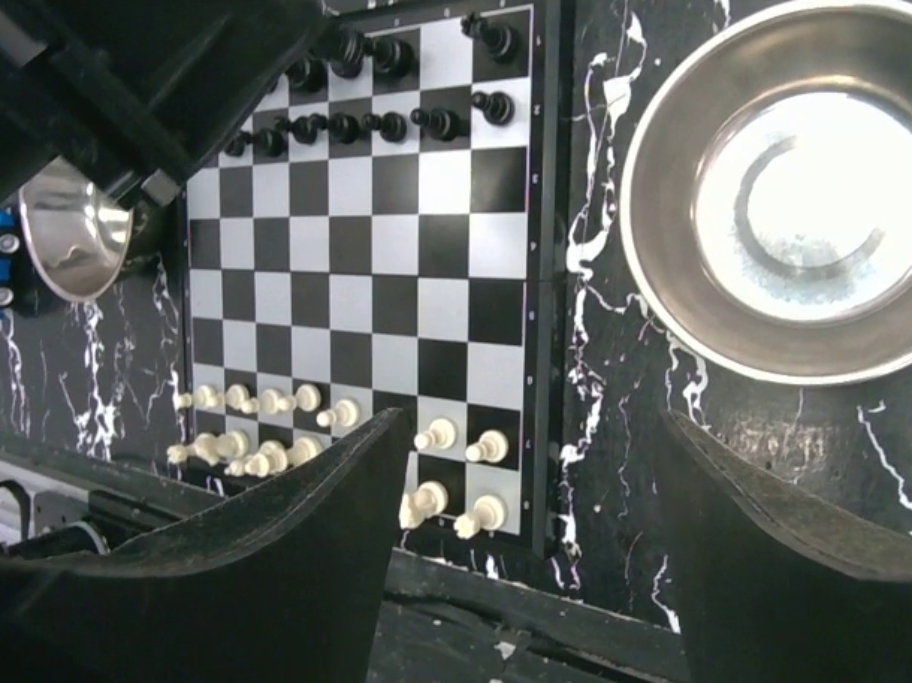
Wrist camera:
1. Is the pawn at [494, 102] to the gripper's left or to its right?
left
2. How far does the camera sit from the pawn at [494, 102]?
~30.3 cm
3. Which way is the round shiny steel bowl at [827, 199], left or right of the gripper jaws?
right
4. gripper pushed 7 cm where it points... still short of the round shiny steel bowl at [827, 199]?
yep
